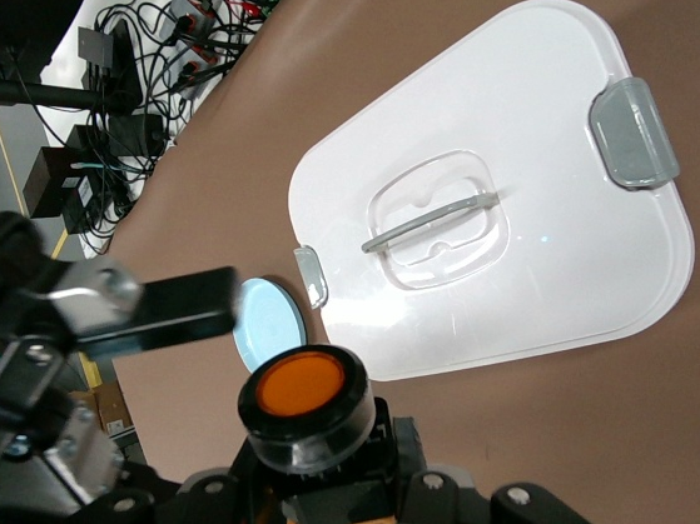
What depth would a depth sensor at the camera report for point (232, 171)?
82.4 centimeters
Is point (609, 191) in front of point (626, 400), as seen from the camera?
Yep
Between point (200, 262) and point (531, 171), which is nearer the lens?
Point (531, 171)
How much distance separates the camera from point (172, 34)?
83.7 centimeters
Work out how far point (172, 34) is from point (200, 262).
40.2 centimeters
